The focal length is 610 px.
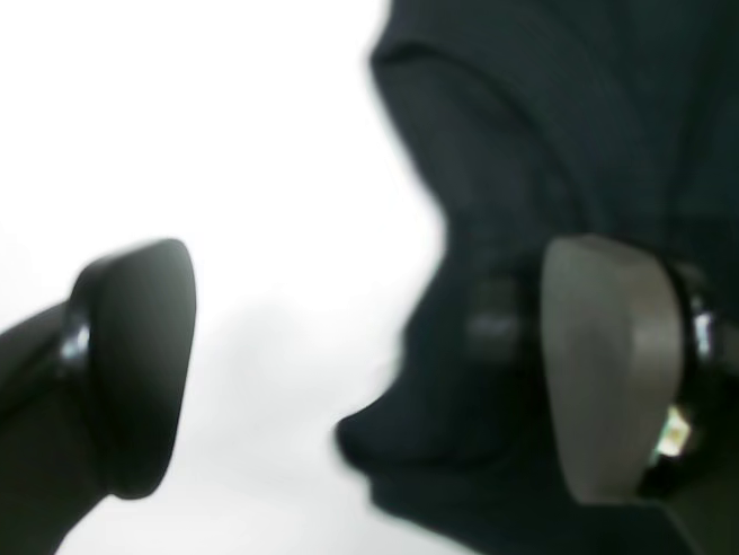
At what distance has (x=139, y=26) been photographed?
22.7 centimetres

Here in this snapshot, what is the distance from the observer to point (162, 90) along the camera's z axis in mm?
232

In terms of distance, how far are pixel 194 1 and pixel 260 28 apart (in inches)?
1.13

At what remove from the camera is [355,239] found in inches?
8.51

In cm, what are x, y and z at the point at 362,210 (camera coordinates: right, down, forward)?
(-0.2, -2.3, 21.1)

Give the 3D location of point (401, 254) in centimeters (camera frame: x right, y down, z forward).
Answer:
(1.1, -0.8, 20.9)

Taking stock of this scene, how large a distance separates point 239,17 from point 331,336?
4.61 inches

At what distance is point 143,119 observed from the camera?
0.242 metres

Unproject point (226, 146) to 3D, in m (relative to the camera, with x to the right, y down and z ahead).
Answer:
(-0.053, -0.048, 0.228)

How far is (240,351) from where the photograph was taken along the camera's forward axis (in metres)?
0.260

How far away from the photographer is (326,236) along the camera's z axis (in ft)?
0.728

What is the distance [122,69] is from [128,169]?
0.130 ft

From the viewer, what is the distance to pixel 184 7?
0.705 ft

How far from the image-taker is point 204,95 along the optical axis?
0.736 feet

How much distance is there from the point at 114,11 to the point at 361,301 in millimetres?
142

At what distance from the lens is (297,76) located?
20.4 cm
